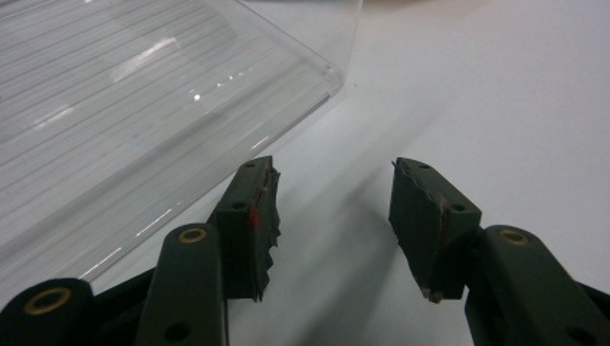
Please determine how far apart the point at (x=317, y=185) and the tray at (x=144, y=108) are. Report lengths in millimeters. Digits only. 81
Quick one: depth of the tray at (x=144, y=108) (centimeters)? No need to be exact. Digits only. 13
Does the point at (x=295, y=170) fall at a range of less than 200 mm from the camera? Yes.
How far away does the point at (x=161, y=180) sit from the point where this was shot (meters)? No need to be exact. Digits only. 0.12
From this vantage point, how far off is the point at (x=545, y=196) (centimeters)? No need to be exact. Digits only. 12
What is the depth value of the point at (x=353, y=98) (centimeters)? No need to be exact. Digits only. 14
